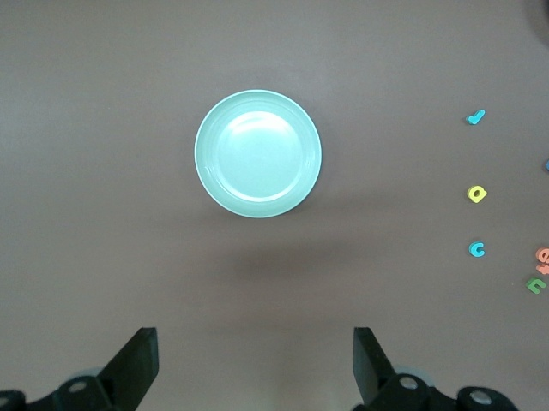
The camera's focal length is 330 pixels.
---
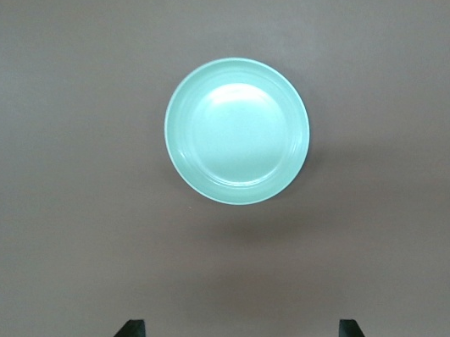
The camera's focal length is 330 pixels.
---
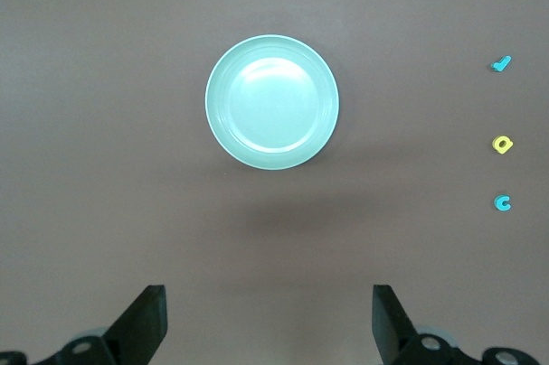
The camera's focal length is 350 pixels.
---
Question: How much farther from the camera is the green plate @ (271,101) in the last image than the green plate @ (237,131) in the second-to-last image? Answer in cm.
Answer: 7.1 centimetres.

